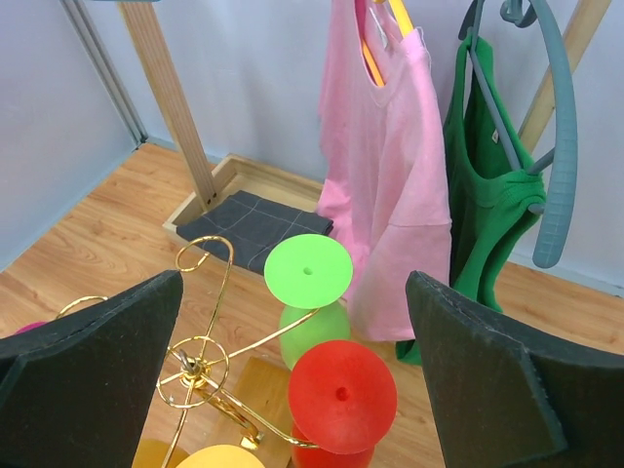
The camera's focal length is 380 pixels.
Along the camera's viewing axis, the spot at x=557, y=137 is 21.5 cm out.
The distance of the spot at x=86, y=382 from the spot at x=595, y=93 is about 60.6 cm.
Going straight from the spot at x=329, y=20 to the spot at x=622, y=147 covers 44.8 cm.
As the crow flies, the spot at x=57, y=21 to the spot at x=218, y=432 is 84.5 cm.
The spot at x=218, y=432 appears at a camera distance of 54.3 cm.
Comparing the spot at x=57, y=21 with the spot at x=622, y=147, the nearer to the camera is the spot at x=622, y=147.
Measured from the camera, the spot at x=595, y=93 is 47.6 cm away.
